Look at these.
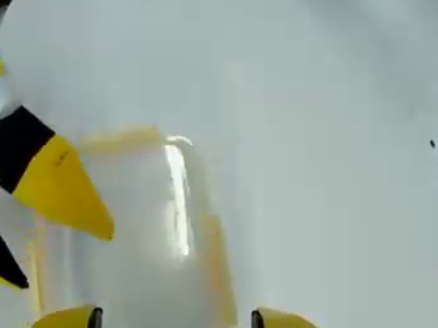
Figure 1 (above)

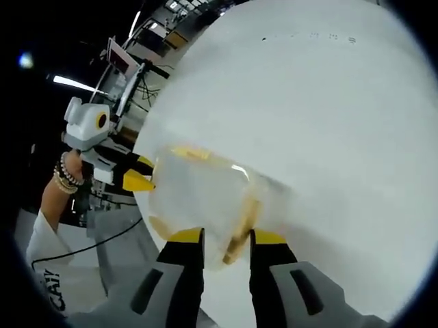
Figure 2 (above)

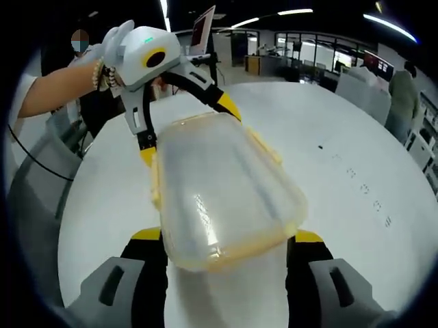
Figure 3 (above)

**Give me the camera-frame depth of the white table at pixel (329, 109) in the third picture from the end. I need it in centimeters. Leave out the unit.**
27.8

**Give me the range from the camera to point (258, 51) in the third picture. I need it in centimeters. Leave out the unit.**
409.2

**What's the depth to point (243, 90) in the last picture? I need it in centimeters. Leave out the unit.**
51.0

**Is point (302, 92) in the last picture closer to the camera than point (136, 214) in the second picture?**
no

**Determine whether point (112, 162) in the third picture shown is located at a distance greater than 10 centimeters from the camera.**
yes

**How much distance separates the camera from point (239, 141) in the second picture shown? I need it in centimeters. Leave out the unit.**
22.1

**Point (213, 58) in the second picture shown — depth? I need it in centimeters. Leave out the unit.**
35.2

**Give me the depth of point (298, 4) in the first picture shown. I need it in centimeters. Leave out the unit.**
35.0

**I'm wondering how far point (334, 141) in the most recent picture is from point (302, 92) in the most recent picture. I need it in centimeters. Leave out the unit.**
40.2

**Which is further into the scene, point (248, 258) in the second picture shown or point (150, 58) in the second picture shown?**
point (150, 58) in the second picture shown

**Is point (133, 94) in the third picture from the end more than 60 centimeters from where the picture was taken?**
no

